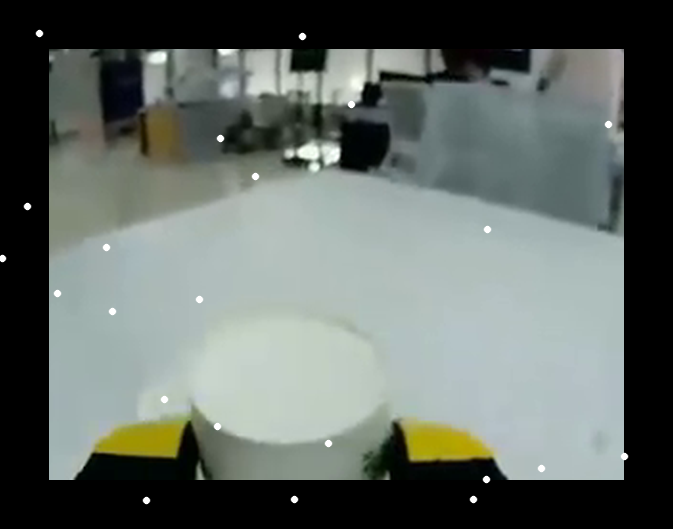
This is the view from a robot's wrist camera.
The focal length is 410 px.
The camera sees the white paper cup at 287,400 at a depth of 90 mm.
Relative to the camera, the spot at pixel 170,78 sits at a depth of 4802 mm.
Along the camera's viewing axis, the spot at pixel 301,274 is 509 mm out.
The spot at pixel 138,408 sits 277 mm from the camera.
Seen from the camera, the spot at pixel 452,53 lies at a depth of 2300 mm.
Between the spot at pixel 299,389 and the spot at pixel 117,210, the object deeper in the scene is the spot at pixel 117,210.
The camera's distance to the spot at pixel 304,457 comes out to 82 mm.
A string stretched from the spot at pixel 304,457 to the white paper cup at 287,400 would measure 14 mm.
